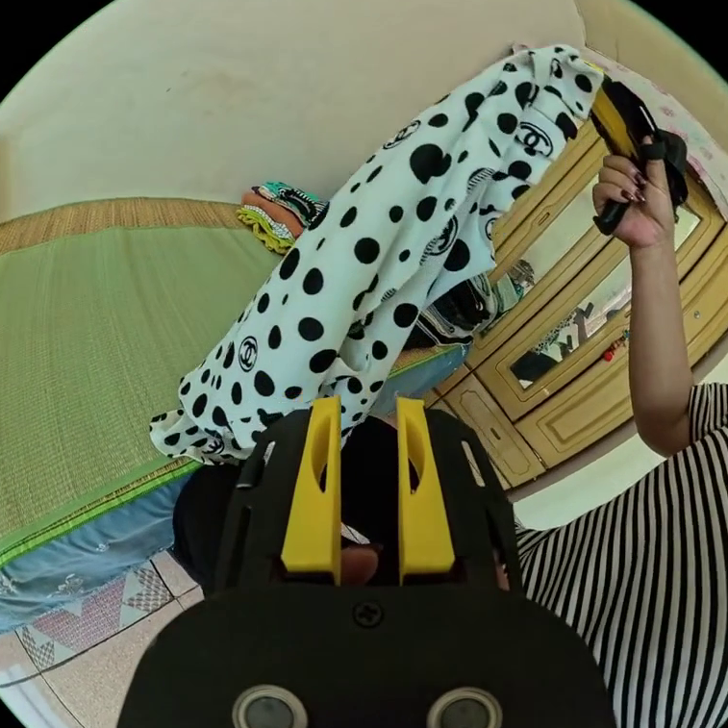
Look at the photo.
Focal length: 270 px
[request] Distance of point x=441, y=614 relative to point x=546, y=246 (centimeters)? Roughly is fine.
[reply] My estimate is 155 centimeters.
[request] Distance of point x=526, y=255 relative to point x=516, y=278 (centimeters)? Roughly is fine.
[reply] My estimate is 14 centimeters.
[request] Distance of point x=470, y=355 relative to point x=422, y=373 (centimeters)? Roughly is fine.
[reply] My estimate is 63 centimeters.
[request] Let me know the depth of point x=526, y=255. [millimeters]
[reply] I'd estimate 1200 millimeters.
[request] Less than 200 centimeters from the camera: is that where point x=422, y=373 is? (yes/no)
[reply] Yes
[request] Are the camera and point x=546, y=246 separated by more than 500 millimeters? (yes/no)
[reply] Yes
